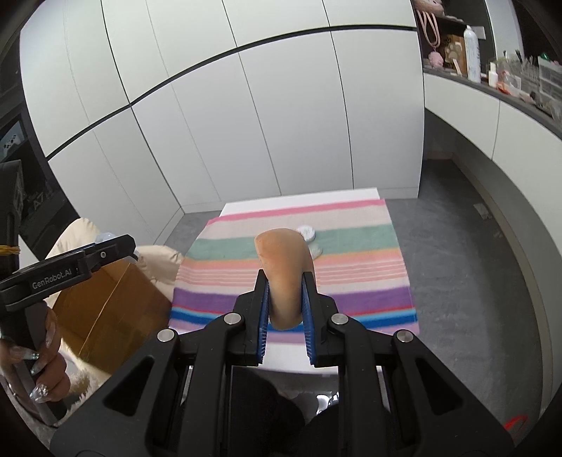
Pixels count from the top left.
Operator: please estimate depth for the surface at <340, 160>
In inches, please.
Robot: Approximately 46.4 in
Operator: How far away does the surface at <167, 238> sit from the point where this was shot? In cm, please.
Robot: Approximately 154.0 cm
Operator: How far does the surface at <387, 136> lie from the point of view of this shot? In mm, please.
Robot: Approximately 1006 mm
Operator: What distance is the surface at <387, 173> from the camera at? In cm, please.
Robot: Approximately 115.5 cm
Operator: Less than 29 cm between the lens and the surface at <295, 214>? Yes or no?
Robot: No
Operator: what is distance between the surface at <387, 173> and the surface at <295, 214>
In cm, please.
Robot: Approximately 81.3 cm
